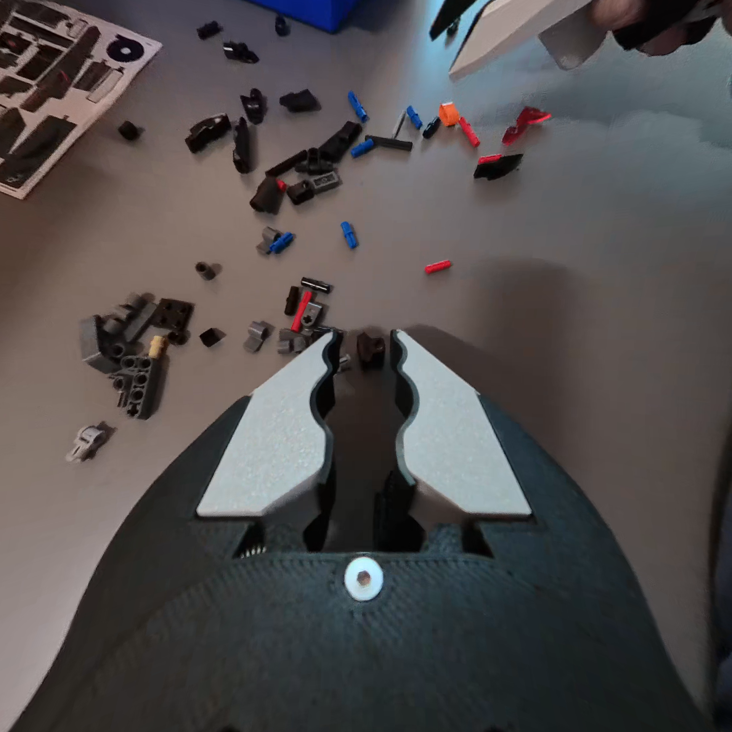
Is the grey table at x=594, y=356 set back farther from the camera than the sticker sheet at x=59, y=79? Nope
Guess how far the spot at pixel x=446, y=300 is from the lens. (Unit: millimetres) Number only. 178
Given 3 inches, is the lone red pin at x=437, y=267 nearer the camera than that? Nope
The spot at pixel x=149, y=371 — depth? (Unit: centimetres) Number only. 15.1
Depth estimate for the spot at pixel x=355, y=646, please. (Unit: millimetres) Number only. 42
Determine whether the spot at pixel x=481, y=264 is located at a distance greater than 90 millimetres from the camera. Yep
